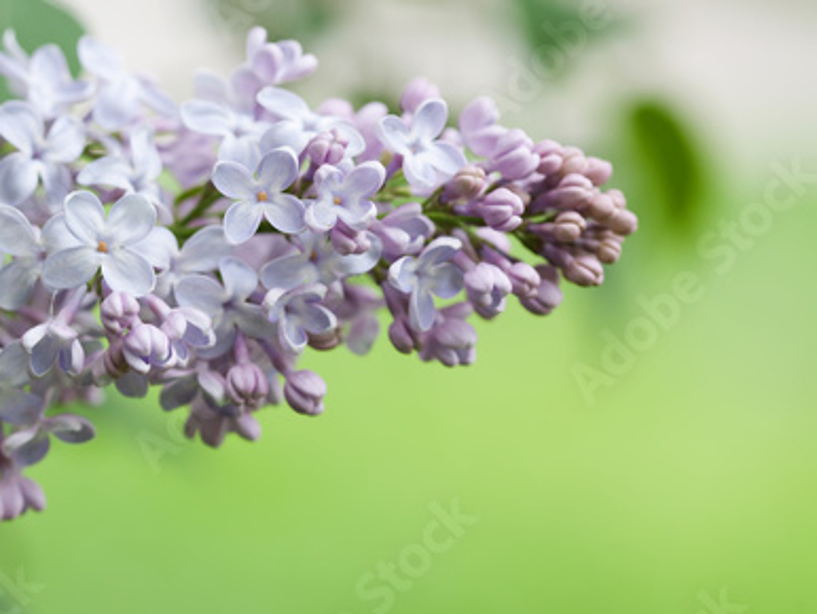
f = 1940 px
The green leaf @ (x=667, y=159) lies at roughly 17.9 inches from the camera.
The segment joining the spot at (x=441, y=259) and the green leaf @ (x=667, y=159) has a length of 7.8 inches.
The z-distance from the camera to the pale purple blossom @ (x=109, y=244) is 10.3 inches.
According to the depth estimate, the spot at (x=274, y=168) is 10.4 inches from the camera.
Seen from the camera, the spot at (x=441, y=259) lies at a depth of 10.7 inches.
